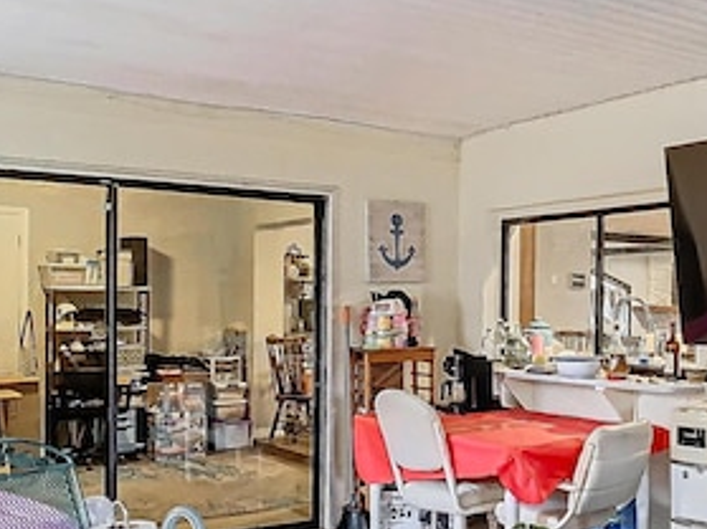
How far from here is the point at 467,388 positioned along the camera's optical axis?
5706 millimetres

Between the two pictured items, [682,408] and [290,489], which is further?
[290,489]

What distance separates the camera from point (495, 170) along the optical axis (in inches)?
239

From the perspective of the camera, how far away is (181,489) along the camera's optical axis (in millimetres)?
6094

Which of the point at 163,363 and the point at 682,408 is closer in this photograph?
the point at 682,408

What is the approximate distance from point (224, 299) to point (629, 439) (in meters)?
2.90

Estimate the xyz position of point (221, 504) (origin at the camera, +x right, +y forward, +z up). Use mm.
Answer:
(-800, 6077, -1502)

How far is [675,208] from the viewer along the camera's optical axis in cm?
405

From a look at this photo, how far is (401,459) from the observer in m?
4.85

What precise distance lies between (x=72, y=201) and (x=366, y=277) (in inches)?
67.9

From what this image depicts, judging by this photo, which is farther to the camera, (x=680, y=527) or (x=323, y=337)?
(x=323, y=337)

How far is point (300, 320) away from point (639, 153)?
2.41 metres

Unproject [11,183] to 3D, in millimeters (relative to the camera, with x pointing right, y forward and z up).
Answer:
(-1730, 5370, 402)

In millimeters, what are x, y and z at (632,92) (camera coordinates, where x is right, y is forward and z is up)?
(1453, 4913, 900)

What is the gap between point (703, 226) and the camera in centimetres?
394

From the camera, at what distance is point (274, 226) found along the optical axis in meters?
6.15

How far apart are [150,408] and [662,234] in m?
3.15

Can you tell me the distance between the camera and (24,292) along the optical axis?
18.2 ft

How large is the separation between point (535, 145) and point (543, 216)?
430 millimetres

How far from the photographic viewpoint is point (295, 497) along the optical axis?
6.13m

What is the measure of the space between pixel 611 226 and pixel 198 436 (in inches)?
114
